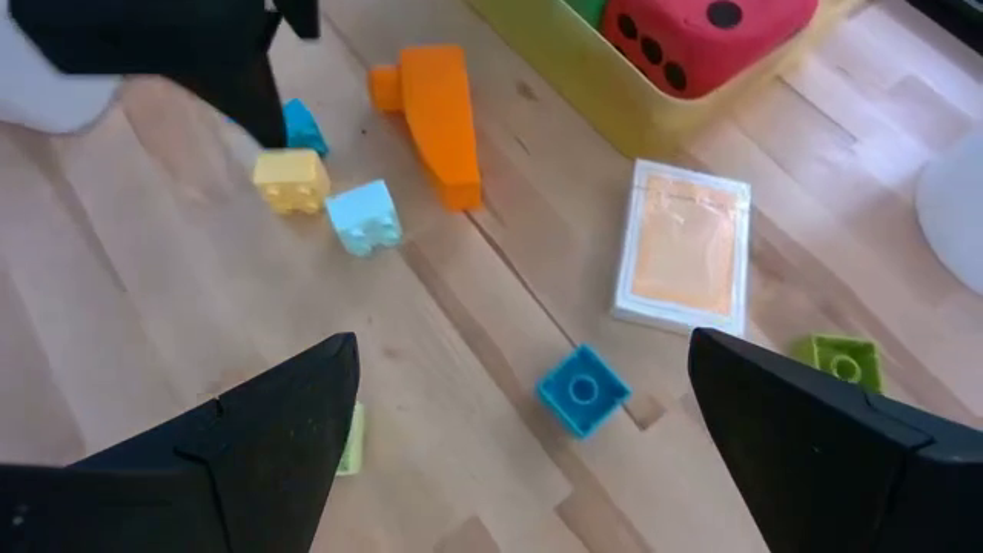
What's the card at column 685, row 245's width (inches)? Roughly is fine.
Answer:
3 inches.
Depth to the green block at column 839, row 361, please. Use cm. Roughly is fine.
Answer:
24 centimetres.
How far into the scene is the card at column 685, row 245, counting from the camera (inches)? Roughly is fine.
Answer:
10 inches.
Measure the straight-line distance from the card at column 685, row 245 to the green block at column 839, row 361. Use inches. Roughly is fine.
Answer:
4 inches.
